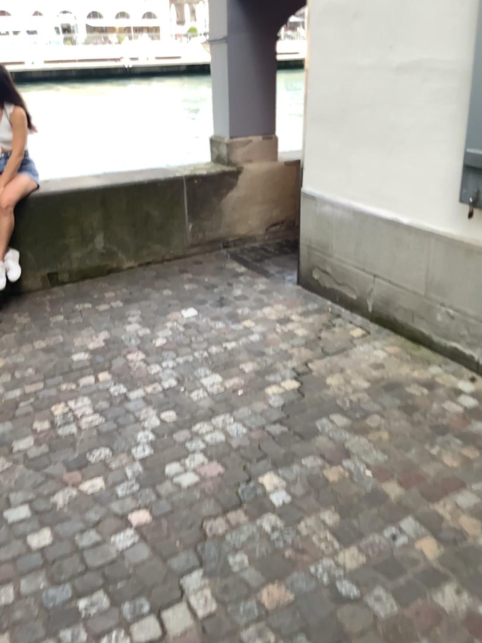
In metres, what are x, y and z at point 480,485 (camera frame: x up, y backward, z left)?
(-0.62, -2.37, -0.91)

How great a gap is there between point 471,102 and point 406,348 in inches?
52.3

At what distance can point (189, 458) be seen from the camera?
266cm

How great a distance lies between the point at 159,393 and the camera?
3174mm

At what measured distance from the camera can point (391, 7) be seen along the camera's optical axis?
324 cm

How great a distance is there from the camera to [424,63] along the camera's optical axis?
3.12 m

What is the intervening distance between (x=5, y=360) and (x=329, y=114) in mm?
2435

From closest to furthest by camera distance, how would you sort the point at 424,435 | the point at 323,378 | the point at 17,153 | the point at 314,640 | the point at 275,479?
the point at 314,640, the point at 275,479, the point at 424,435, the point at 323,378, the point at 17,153

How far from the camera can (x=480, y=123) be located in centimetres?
285

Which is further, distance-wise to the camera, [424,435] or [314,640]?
[424,435]

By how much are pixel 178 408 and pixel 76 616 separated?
122 centimetres

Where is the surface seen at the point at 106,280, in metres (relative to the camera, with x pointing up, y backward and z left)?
(0.30, -4.68, 0.99)

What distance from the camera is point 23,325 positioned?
404 cm

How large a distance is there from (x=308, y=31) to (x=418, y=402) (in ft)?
7.89

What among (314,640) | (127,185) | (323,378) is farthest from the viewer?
(127,185)

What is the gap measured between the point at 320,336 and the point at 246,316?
1.80 ft

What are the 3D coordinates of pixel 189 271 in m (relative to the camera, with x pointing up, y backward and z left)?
(0.38, -4.80, 0.39)

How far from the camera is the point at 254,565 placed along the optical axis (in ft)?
6.82

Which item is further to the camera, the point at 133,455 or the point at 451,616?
the point at 133,455

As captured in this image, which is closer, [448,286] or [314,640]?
[314,640]

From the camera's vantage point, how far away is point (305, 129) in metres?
4.12

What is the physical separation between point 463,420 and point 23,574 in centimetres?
187

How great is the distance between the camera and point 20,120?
14.7 feet
